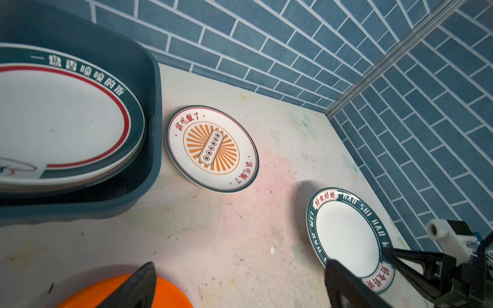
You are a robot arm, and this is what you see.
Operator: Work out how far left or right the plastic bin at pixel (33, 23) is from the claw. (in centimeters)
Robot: For the plastic bin at pixel (33, 23): 25.1 cm to the left.
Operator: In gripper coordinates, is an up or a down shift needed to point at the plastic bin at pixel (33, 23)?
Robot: In the gripper's own frame, pointing straight at the plastic bin at pixel (33, 23) requires the gripper to move up.
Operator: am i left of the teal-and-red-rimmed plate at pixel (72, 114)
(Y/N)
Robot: N.
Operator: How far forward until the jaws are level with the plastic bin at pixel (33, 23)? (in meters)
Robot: 0.209 m or so.
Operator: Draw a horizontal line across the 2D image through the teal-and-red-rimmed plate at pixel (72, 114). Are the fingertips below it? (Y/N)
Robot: Y.
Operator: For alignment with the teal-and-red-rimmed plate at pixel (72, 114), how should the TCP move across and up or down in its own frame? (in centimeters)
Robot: In the gripper frame, pointing the fingers straight at the teal-and-red-rimmed plate at pixel (72, 114) calls for a shift of 20.1 cm to the left and 4.9 cm up.
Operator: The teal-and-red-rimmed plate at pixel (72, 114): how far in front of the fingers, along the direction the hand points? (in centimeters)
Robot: 15.7 cm along the approach axis.
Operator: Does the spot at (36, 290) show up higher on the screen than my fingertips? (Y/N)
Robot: N.
